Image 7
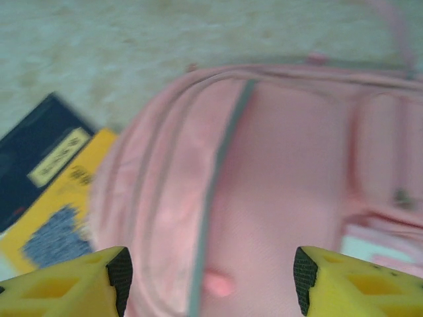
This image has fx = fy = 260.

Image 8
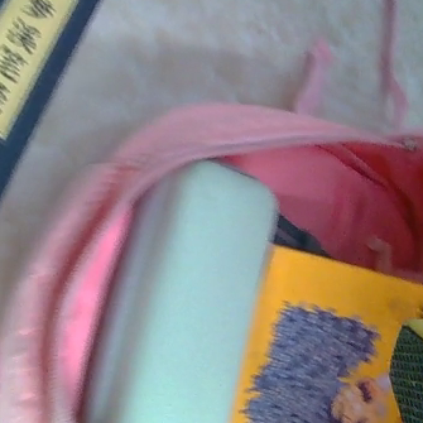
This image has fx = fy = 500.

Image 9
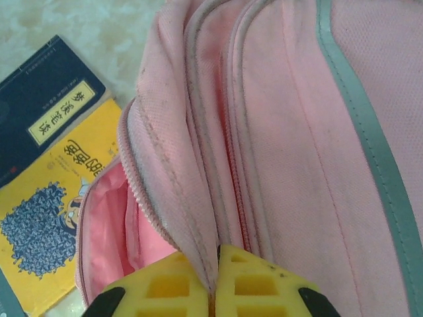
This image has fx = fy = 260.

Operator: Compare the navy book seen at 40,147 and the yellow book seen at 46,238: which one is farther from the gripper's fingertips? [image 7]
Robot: The navy book.
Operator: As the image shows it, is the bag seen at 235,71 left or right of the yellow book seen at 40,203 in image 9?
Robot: Right.
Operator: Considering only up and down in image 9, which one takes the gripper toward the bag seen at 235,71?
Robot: Up.
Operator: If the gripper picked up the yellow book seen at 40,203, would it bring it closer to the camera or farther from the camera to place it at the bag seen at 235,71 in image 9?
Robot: Closer.
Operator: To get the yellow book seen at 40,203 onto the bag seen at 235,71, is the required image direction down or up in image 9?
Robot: Up.
